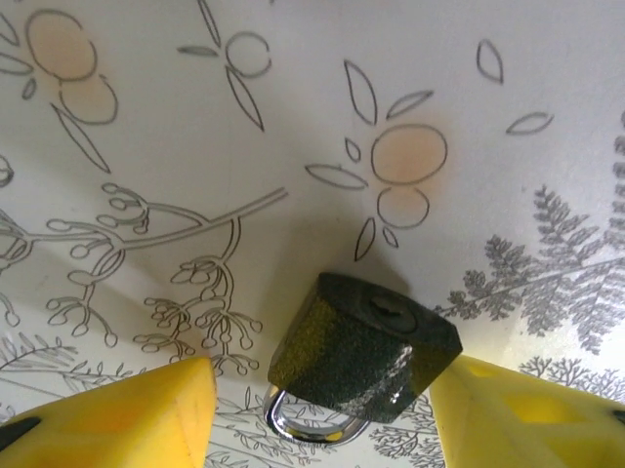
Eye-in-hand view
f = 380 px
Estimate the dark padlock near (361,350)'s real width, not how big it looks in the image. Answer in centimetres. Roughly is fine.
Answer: 3 centimetres.
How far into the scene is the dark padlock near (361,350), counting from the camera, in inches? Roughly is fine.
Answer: 3 inches.
